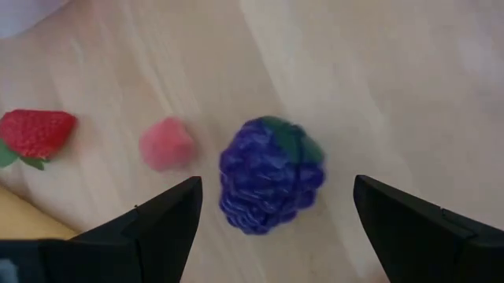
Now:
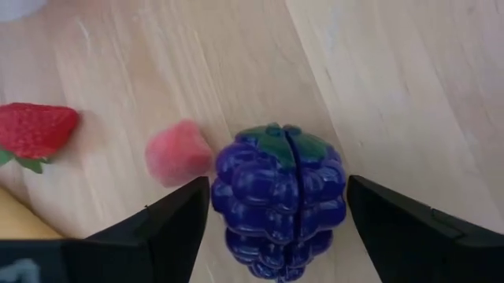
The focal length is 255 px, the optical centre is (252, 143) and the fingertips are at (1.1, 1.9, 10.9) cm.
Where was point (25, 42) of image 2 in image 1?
[22, 57]
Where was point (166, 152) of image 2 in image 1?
[156, 143]
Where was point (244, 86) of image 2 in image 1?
[216, 86]
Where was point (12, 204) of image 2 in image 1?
[13, 201]
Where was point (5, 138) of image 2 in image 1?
[13, 139]
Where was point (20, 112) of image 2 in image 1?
[24, 117]
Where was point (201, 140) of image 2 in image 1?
[184, 131]
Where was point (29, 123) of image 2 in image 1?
[33, 126]
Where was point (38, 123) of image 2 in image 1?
[41, 125]
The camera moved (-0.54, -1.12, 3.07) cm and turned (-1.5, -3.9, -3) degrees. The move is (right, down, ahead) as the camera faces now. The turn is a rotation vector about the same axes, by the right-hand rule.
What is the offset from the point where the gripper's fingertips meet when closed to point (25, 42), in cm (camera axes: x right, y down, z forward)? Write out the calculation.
In image 1: (22, 57)
Lens distortion: small
Corrected for the turn = (22, 57) rotated by (1.5, 3.9, 3) degrees = (54, 44)
Parallax in x = 54 - 25 = 29 px
Pixels from centre = 54 - 252 = -198 px
Depth = (focal length · move right - pixels from centre · move ahead) / parallax = (255 · (-0.54) - (-198) · 3.07) / 29 = (-137.7 - (-607.86)) / 29 = 470.16 / 29 = 16.2 cm
Right of the camera ≈ -14.6 cm
Down from the camera ≈ -6.5 cm
Offset = (right, down, depth) - fingertips = (-14.6, -6.5, 16.2) - (1.1, 1.9, 10.9) = (-15.7, -8.4, 5.3) cm
Would closing now pinch that exact spot? no
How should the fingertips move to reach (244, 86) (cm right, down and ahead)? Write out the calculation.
In image 1: (216, 86)
Lens distortion: small
Corrected for the turn = (216, 86) rotated by (1.5, 3.9, 3) degrees = (237, 78)
Parallax in y = 78 - 86 = -8 px, too small to triangulate
Estimated depth ≈ 12.7 cm
Right of the camera = (x - centre x) · depth / focal length = (244 - 252) · 12.7 / 255 = -0.4 cm
Down from the camera = (y - centre y) · depth / focal length = (86 - 143) · 12.7 / 255 = -2.8 cm
Offset = (right, down, depth) - fingertips = (-0.4, -2.8, 12.7) - (1.1, 1.9, 10.9) = (-1.5, -4.7, 1.8) cm
Would closing now pinch that exact spot? no
